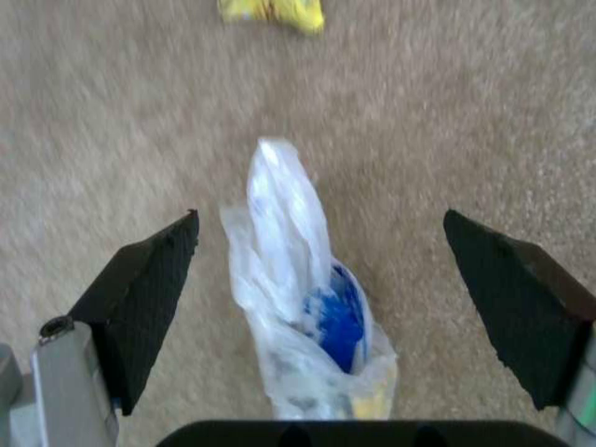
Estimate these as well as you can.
What is the depth value of pixel (259,298)? I need it in cm.
16.4
Is pixel (505,80) at less than 54 cm from the camera? Write 1 for yes and 0 for no.
1
Is pixel (269,250) less than 10 cm away from where the picture was taken? Write 1 for yes and 0 for no.
0
How much distance separates the camera from pixel (501,266)? I need it in cm.
9.3
How distant is pixel (269,250) from pixel (501,266)? I need it in cm.
10.3
